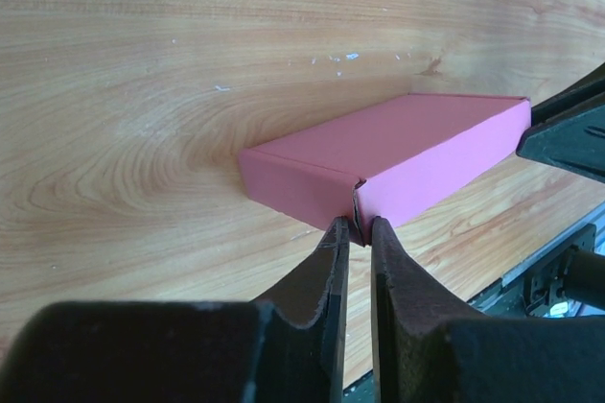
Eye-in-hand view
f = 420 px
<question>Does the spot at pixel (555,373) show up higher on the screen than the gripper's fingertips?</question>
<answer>No.</answer>
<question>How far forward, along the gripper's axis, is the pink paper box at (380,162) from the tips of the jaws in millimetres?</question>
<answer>19 mm.</answer>
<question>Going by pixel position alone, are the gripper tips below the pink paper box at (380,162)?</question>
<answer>Yes.</answer>
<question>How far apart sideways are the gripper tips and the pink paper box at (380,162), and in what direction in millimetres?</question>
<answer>8 mm to the right.</answer>
